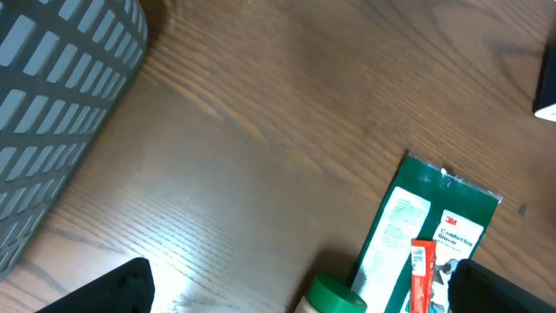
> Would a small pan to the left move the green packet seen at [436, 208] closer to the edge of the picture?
yes
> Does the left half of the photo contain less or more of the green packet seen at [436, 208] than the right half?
less
